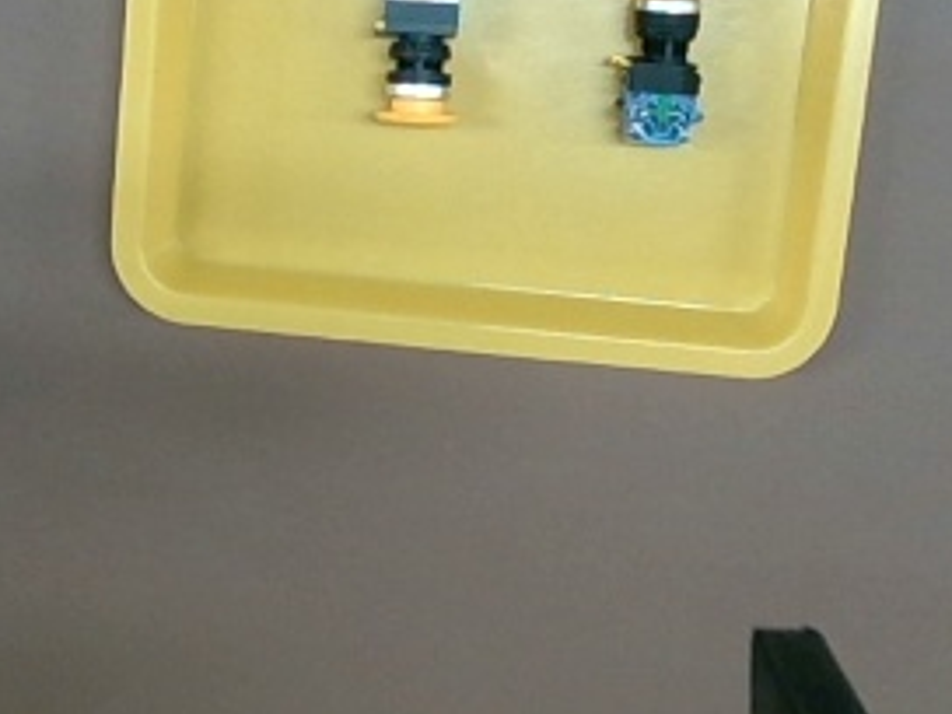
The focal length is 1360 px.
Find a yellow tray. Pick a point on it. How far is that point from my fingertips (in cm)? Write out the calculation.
Where the fingertips would meet: pixel (353, 656), depth ≈ 16.4 cm
Yellow tray: pixel (509, 320), depth ≈ 62.9 cm
Forward = object depth - fingertip depth = 62.9 - 16.4 = 46.5 cm
Right of the fingertips ≈ 4.2 cm
Down from the fingertips ≈ 1.3 cm
Straight-line distance = sqrt(forward^2 + right^2 + down^2) = sqrt(46.5^2 + 4.2^2 + 1.3^2) = 46.7 cm
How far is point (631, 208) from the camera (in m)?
0.641
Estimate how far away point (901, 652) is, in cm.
66.2
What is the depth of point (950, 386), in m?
0.646
